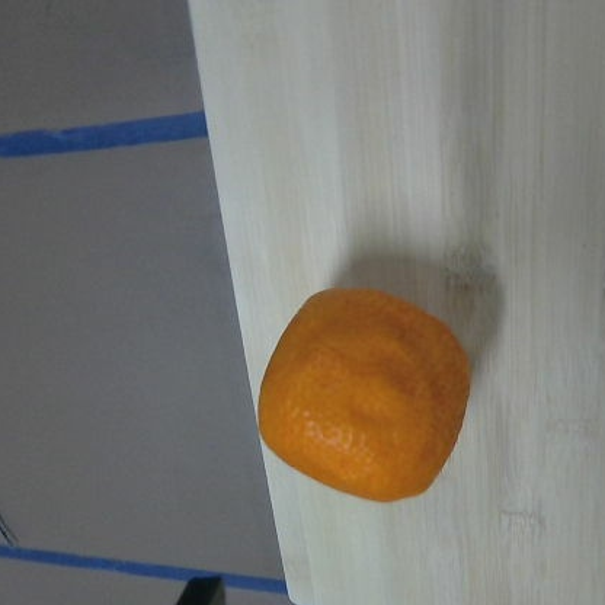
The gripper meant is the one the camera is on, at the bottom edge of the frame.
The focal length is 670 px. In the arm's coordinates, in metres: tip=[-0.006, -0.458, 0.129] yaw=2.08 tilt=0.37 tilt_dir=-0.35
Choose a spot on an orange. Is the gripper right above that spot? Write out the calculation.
Orange: pixel (364, 391)
Where the gripper would land: (492, 390)
Offset right in the image ≈ -0.032 m
Offset up in the image ≈ 0.025 m
Image right, in the arm's axes = (cos(yaw), sin(yaw)) = (cos(2.08), sin(2.08)) = (-0.487, 0.873)
Image up, in the arm's axes = (-sin(yaw), cos(yaw)) = (-0.873, -0.487)
Move = offset right × image right + offset up × image up = -0.032 × (-0.487, 0.873) + 0.025 × (-0.873, -0.487) = (-0.006, -0.040) m
Goal = tip + move = (-0.006, -0.458) + (-0.006, -0.040) = (-0.012, -0.498) m
Distance to move = √((-0.006)² + (-0.040)²) = 0.040 m
Lined up (within 0.02 m)? 0.040 ≥ 0.02, so no
